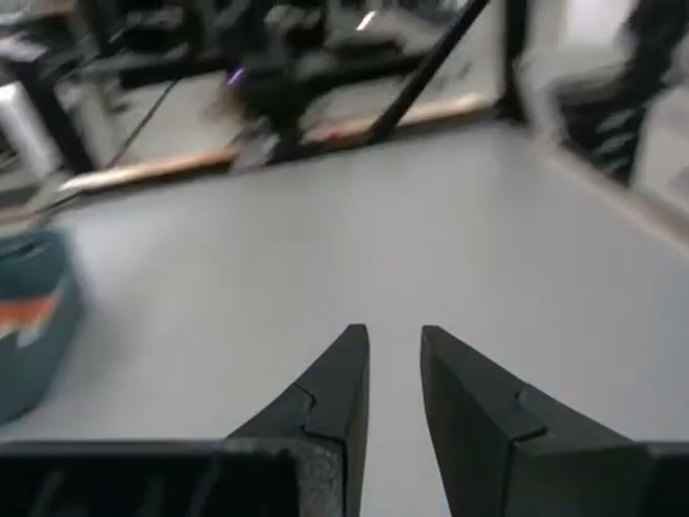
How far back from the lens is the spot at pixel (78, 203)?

715mm or so.

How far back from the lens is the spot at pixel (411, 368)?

353mm or so.

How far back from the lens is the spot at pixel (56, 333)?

418mm or so.

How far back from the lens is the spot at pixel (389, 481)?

282mm or so.

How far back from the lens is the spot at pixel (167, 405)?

361mm or so.

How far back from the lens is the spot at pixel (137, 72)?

986mm or so.

